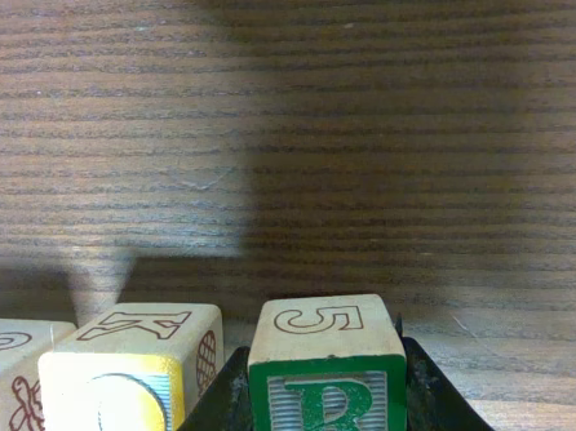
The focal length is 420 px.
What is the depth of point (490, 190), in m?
0.10
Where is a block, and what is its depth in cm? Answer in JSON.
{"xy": [326, 363], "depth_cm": 7.6}
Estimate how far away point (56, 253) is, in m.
0.11
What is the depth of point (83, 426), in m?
0.08
